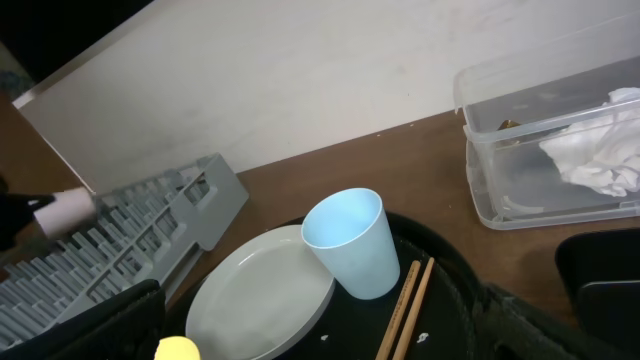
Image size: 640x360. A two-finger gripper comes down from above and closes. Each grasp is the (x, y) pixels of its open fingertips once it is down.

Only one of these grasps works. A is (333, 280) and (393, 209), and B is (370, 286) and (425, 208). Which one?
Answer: A

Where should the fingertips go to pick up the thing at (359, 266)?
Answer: [[306, 260], [395, 216]]

